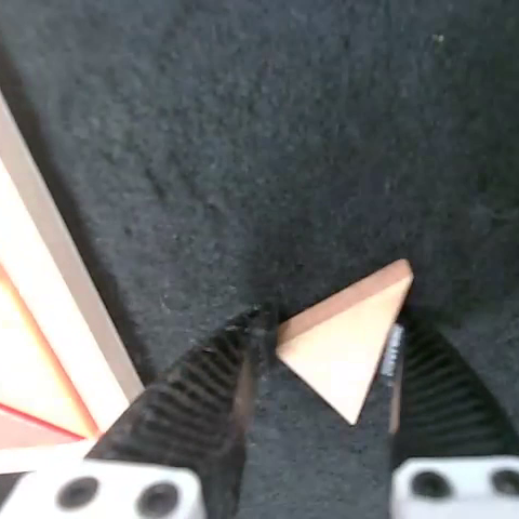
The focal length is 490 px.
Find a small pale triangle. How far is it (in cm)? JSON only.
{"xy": [342, 346], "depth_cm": 11.1}
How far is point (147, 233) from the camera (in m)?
0.100
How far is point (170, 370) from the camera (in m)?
0.100
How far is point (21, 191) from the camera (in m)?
0.089
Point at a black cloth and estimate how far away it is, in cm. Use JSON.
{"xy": [309, 131], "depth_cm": 8.8}
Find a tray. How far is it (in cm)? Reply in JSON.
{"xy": [51, 249], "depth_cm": 9.5}
